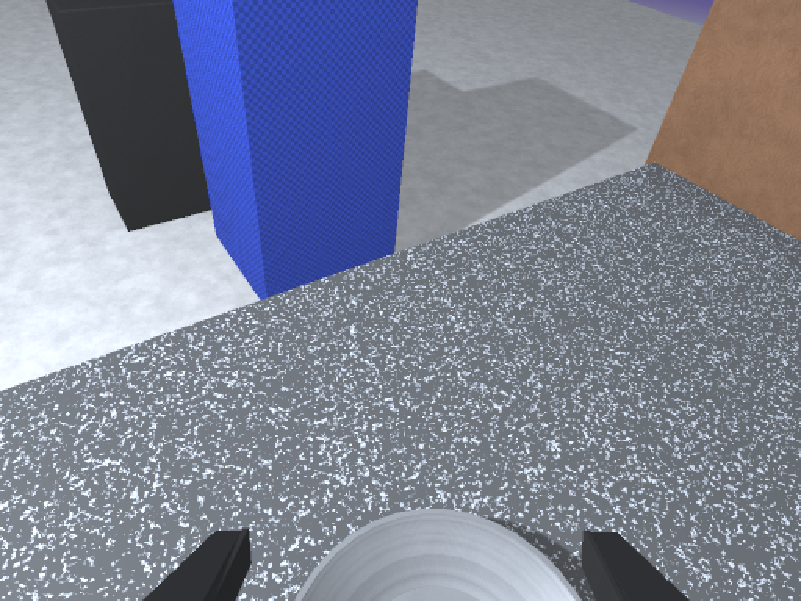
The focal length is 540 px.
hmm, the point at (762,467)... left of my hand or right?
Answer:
Right, no doubt.
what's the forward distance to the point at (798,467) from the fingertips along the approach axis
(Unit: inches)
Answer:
It's 8.0 inches.
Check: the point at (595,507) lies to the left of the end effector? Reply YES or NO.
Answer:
NO
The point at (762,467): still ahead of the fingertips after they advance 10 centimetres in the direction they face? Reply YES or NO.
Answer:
YES
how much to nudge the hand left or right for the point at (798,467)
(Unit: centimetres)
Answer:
Estimate: 25.6 centimetres right.
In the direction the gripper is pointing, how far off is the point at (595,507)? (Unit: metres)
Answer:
About 0.165 metres, forward only.
